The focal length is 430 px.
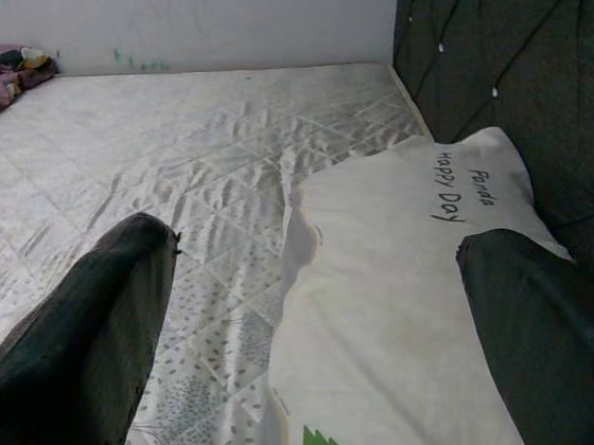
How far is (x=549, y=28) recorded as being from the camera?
20.02 inches

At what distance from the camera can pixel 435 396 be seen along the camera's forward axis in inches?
11.94

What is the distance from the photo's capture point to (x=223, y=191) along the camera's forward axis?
2.655ft

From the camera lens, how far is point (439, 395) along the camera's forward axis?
30.3cm

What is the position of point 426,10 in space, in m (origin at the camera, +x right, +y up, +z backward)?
(0.278, 0.457, -0.941)

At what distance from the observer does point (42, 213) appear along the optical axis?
772 mm

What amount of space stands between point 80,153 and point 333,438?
86.9 centimetres

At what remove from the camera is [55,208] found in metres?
0.783

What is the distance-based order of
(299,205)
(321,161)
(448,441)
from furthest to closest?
(321,161), (299,205), (448,441)

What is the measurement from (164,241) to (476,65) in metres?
0.734

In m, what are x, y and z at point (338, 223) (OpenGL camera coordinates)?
(0.045, -0.001, -0.482)

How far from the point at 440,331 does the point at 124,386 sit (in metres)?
0.303

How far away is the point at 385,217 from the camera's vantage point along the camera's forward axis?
457 mm

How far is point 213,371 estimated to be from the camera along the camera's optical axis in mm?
510

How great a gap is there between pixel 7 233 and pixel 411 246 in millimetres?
680

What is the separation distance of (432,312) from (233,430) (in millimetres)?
251

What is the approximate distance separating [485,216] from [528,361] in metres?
0.390

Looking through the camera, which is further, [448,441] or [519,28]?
[519,28]

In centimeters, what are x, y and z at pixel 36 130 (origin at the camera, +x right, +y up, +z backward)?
(-64.2, 22.6, -104.6)

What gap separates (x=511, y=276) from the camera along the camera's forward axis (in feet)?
0.280

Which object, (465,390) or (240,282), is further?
(240,282)

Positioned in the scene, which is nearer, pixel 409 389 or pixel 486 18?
pixel 409 389

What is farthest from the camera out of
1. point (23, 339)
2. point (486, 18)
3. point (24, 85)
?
point (24, 85)
